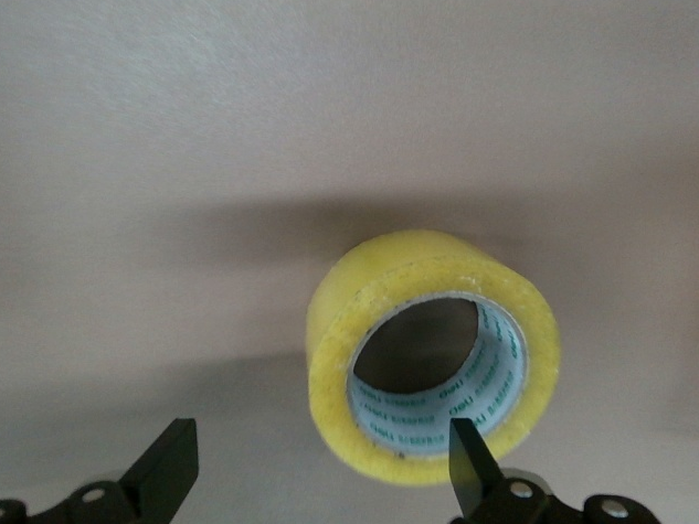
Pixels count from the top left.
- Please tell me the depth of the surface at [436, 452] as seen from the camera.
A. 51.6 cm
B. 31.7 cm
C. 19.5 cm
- C. 19.5 cm
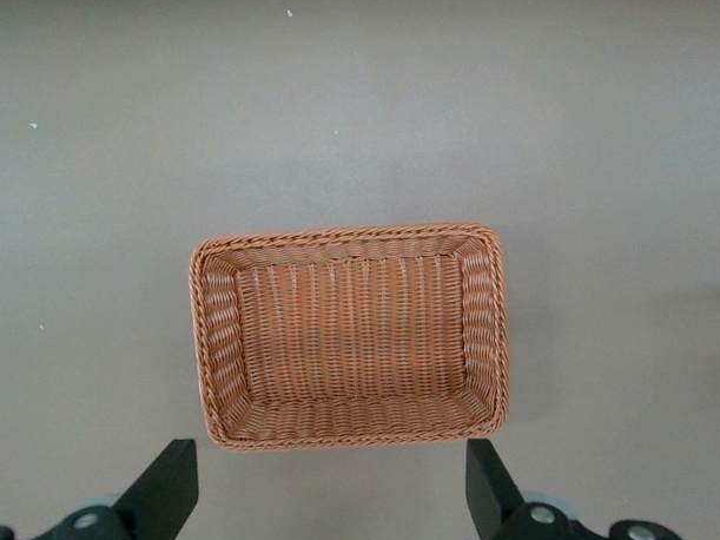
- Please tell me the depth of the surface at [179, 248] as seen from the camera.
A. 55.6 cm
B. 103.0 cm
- A. 55.6 cm
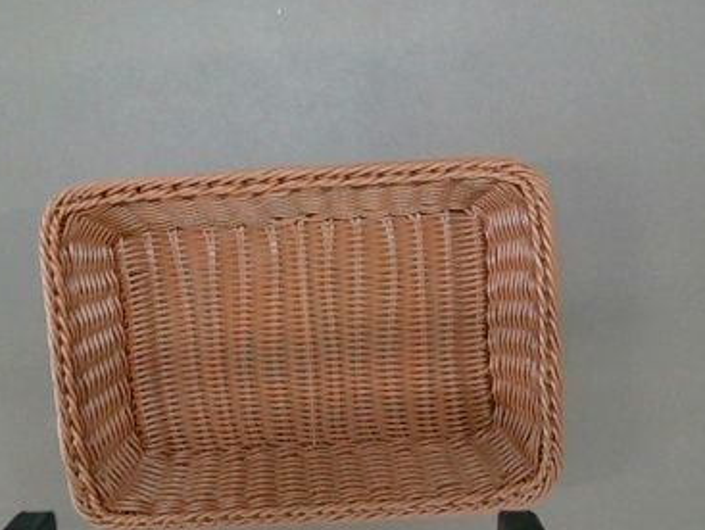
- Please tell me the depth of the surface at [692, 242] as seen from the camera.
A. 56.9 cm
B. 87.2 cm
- A. 56.9 cm
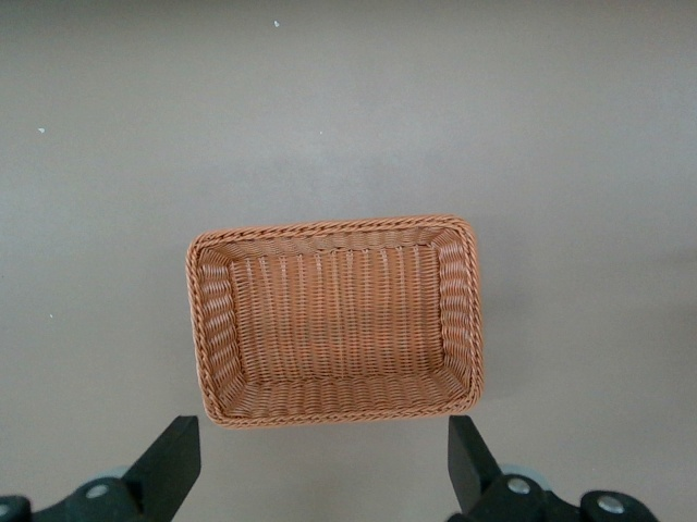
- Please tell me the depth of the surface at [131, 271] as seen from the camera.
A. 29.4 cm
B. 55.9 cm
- B. 55.9 cm
